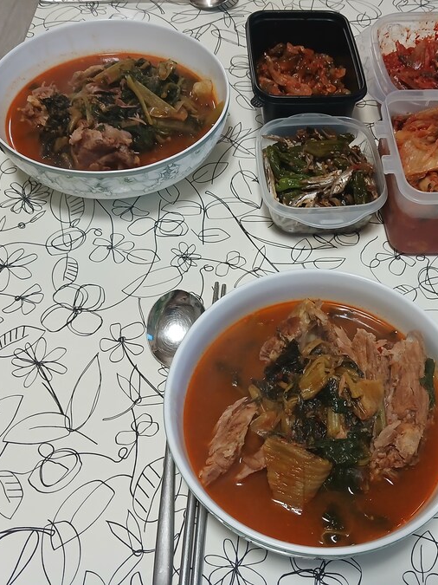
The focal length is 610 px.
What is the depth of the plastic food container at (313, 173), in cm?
52.9
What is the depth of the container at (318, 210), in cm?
52.9
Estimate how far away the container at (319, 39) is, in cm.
59.5
